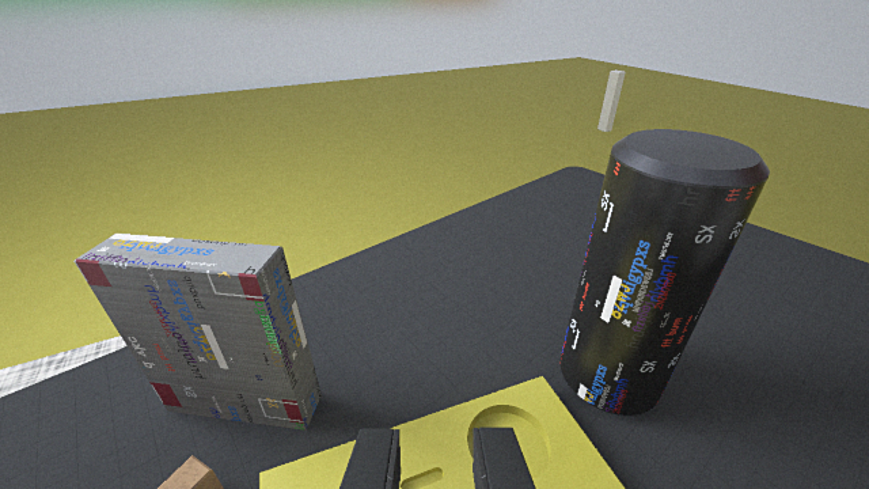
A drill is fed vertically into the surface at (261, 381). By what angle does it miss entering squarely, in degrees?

90°

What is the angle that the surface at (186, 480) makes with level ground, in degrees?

1°

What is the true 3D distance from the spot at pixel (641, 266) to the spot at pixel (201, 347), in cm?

18.7 cm

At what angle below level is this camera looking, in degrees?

33°

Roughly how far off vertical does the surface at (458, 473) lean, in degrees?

90°

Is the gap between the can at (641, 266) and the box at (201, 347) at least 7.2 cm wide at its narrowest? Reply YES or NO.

YES

